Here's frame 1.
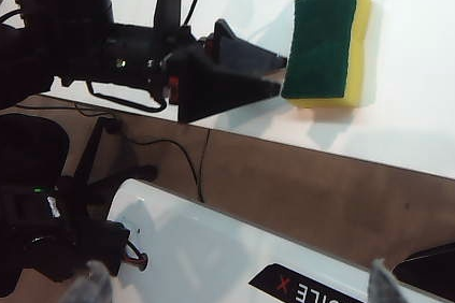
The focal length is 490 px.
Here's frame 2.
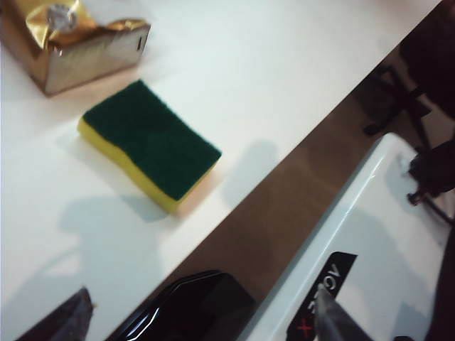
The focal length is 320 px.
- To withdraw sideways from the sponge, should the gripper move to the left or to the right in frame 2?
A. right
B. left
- A
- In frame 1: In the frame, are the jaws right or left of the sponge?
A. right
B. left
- B
